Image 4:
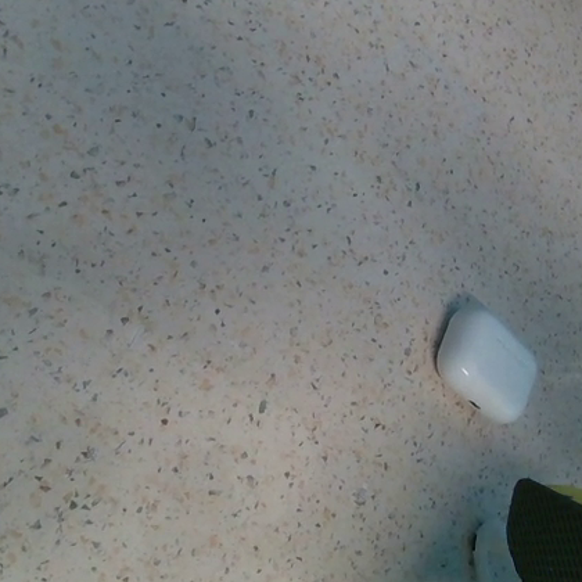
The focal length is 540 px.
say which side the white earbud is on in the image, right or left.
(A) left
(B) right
(B) right
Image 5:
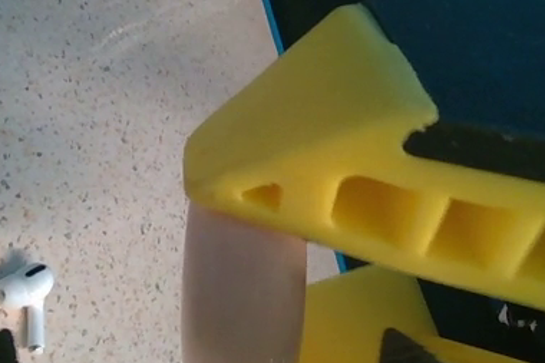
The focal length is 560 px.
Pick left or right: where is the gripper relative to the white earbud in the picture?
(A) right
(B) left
(A) right
